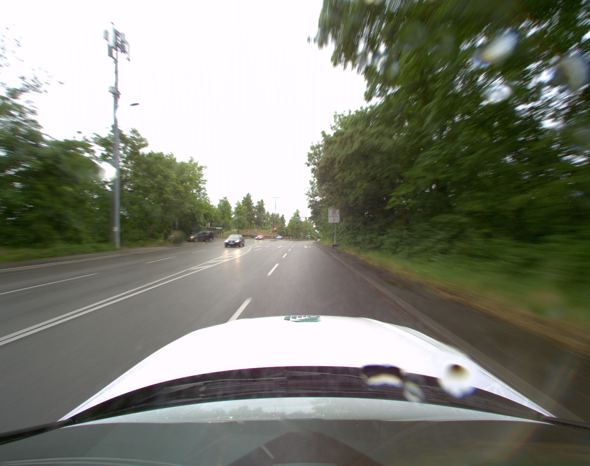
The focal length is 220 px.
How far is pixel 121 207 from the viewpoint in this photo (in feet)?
62.0

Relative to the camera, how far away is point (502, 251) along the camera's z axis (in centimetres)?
612

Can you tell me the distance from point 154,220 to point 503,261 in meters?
27.7

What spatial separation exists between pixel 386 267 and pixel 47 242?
777 inches

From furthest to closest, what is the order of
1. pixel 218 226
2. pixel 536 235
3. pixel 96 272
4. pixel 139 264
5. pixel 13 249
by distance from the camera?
pixel 218 226, pixel 13 249, pixel 139 264, pixel 96 272, pixel 536 235

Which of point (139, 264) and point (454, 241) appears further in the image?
point (139, 264)

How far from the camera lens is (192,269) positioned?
942cm

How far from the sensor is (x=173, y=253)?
650 inches

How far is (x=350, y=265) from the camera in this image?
373 inches

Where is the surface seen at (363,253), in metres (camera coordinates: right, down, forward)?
(3.67, 1.21, 12.56)

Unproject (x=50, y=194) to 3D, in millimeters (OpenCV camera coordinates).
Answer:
(-14894, -2178, 13228)

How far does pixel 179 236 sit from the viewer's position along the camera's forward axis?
38.9m

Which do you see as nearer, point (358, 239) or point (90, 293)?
point (90, 293)

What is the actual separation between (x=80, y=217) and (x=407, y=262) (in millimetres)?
23131

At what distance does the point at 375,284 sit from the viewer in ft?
19.8

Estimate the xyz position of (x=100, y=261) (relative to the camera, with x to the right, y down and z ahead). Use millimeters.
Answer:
(-10684, 1590, 11868)

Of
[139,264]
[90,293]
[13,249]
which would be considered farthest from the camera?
[13,249]

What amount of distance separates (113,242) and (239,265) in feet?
47.0

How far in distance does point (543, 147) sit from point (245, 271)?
9.14 m

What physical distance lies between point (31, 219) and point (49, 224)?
2.32m

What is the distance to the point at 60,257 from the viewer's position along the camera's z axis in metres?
12.6

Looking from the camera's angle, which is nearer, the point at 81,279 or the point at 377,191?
the point at 81,279

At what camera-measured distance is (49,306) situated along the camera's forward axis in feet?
15.1
